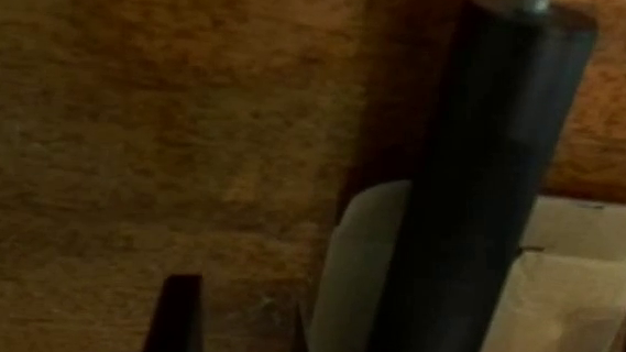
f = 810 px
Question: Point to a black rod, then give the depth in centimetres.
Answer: (470, 228), 16.5 cm

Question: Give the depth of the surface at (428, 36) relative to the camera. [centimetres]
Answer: 18.0 cm

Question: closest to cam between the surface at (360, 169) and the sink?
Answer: No sink in view, so I can't say.

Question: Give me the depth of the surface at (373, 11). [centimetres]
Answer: 17.5 cm

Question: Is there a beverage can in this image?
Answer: No

